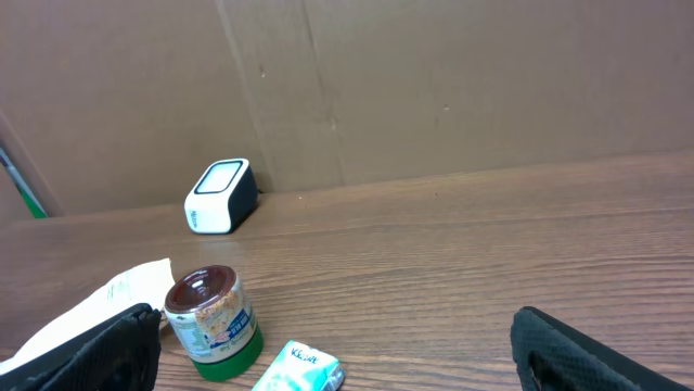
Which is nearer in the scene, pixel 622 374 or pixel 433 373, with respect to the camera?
pixel 622 374

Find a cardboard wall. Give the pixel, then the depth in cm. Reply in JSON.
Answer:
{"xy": [435, 88], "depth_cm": 55.8}

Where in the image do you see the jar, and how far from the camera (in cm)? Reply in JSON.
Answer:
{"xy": [211, 319], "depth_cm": 29.1}

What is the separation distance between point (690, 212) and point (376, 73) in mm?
435

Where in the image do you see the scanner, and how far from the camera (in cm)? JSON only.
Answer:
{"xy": [220, 196], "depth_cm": 57.1}

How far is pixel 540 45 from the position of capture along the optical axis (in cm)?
50.1

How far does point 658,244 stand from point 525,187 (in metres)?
0.18

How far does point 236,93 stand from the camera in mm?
636

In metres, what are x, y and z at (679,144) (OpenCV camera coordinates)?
(0.501, -0.073, 0.521)

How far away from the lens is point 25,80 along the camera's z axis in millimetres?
742

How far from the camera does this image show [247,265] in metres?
0.48

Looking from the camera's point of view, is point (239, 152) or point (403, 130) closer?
point (403, 130)

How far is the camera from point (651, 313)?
0.29 m

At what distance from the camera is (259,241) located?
21.19 inches

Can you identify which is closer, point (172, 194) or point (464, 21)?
point (464, 21)

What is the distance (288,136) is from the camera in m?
0.65

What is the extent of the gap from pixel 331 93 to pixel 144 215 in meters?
0.48

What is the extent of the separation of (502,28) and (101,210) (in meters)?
0.95

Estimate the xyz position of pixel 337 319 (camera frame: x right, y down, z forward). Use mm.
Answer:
(-6, 128, 358)

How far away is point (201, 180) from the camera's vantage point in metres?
0.62
